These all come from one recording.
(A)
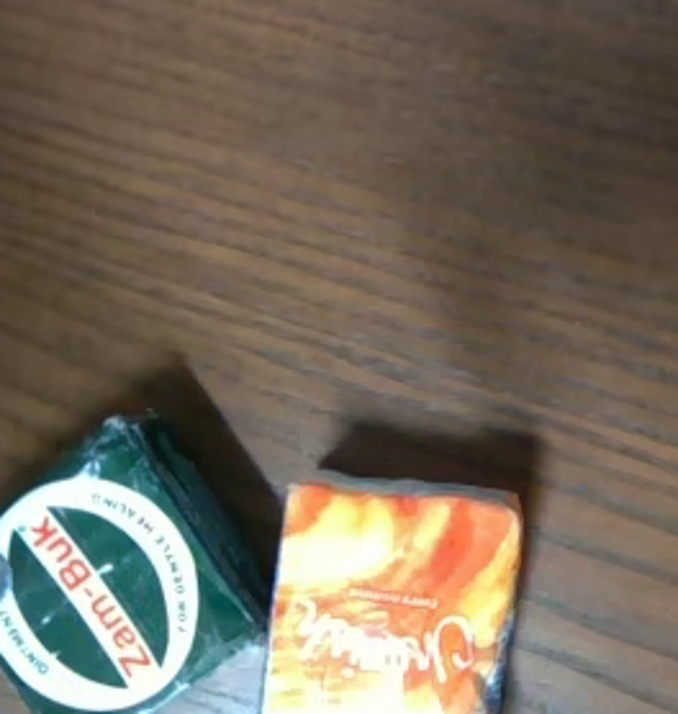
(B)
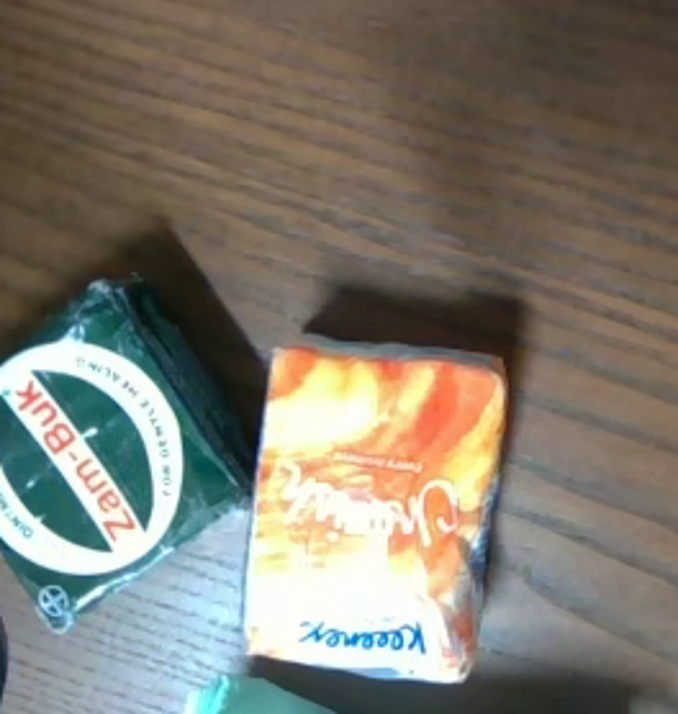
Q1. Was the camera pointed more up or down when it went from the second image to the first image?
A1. up

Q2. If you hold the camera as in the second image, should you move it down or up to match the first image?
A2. up

